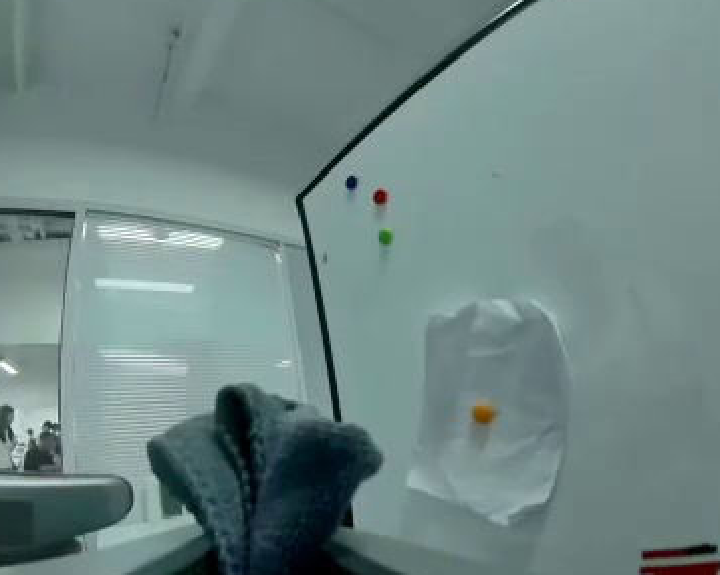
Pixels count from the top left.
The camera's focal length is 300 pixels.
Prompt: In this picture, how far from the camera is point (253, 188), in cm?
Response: Close to 220.4 cm.

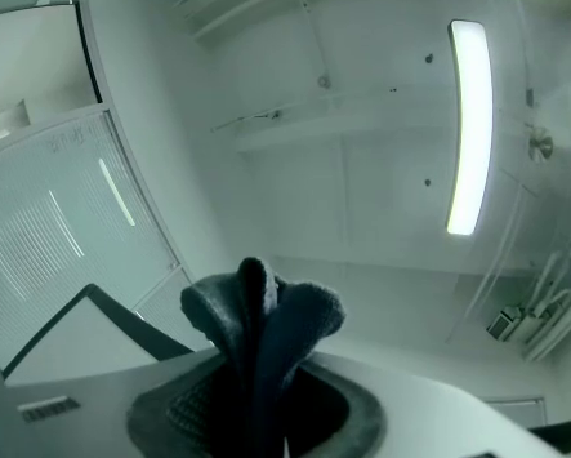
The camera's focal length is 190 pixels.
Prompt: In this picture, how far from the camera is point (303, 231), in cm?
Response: Close to 251.6 cm.

